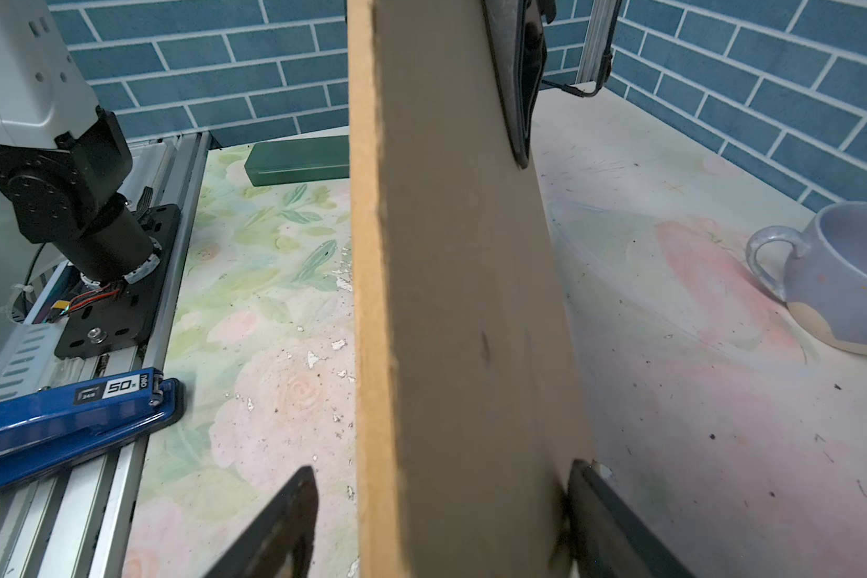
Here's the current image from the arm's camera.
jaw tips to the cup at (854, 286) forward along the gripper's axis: 16 centimeters.
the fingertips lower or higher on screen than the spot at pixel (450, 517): Higher.
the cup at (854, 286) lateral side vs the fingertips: Right.
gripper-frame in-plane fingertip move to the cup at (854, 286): Right by 31 centimeters; down by 3 centimeters.
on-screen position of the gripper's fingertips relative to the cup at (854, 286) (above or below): Below.
